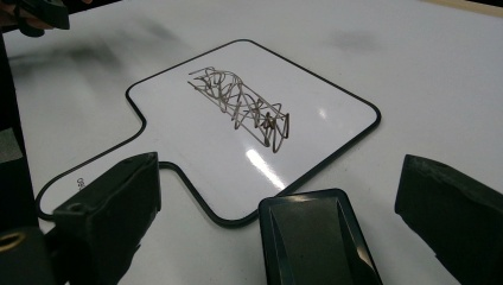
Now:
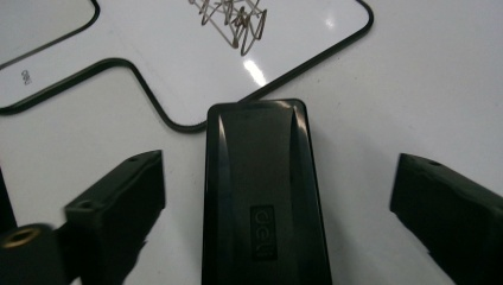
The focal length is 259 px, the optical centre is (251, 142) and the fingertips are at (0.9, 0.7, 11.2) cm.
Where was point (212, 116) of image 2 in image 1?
[263, 209]
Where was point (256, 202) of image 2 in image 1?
out of view
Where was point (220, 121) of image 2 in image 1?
[270, 213]
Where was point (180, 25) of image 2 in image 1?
[216, 130]
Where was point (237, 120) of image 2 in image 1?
[287, 211]
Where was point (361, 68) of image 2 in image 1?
[381, 156]
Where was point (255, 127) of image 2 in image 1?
[305, 217]
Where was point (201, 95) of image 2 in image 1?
[242, 191]
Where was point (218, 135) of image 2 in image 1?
[271, 226]
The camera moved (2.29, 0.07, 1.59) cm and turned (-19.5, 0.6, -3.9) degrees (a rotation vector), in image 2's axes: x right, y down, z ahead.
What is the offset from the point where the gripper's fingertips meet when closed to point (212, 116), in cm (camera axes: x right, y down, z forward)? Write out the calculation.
Match in image 1: (263, 209)
Lens distortion: small
Without the rotation = (263, 209) rotated by (19.5, -0.6, 3.9) degrees = (258, 120)
Disparity in x = 258 - 212 = 46 px
Pixels from centre = 258 - 251 = 7 px
Depth = (focal length * move right - pixels from centre * move ahead) / disparity = (259 * 2.29 - 7 * 1.59) / 46 = (593.11 - 11.13) / 46 = 581.98 / 46 = 12.7 cm
Right of the camera = (x - centre x) * depth / focal length = (212 - 251) * 12.7 / 259 = -1.9 cm
Down from the camera = (y - centre y) * depth / focal length = (116 - 142) * 12.7 / 259 = -1.3 cm
Offset = (right, down, depth) - fingertips = (-1.9, -1.3, 12.7) - (0.9, 0.7, 11.2) = (-2.8, -2.0, 1.5) cm
If I closed now, would that point be between the fingertips? no
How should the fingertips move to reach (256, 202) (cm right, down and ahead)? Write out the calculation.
Match in image 1: out of view, so can't triangulate
Depth by eye ≈ 10.7 cm
Right of the camera = (x - centre x) * depth / focal length = (256 - 251) * 10.7 / 259 = 0.2 cm
Down from the camera = (y - centre y) * depth / focal length = (202 - 142) * 10.7 / 259 = 2.5 cm
Offset = (right, down, depth) - fingertips = (0.2, 2.5, 10.7) - (0.9, 0.7, 11.2) = (-0.7, 1.8, -0.5) cm
If I closed now, would that point be between the fingertips? maybe
